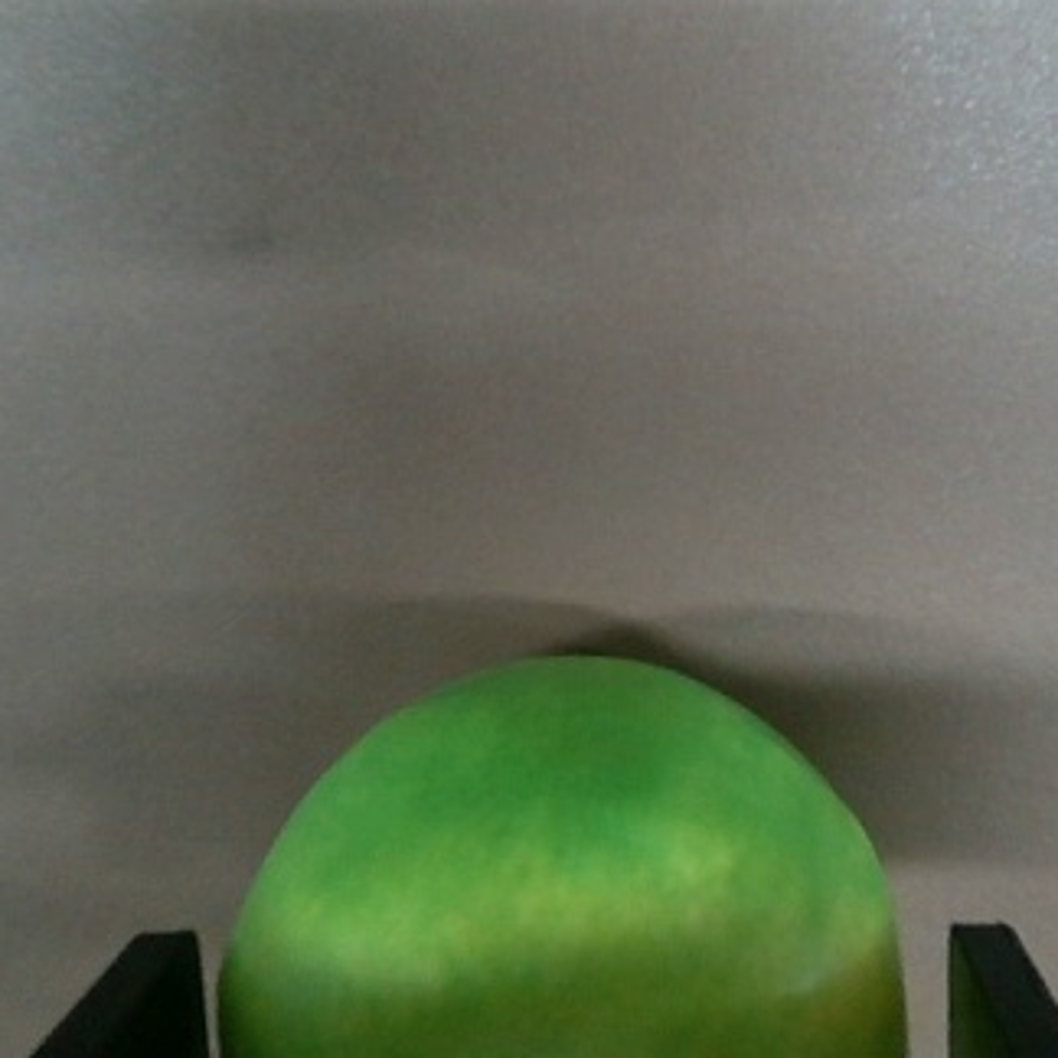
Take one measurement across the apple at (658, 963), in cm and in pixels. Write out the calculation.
Physical span ~ 7.2 cm
Edges: (226, 963), (899, 963)
Span in the image = 899 - 226 = 673 px
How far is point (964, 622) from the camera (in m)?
0.174
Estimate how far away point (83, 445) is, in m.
0.173
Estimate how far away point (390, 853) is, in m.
0.128
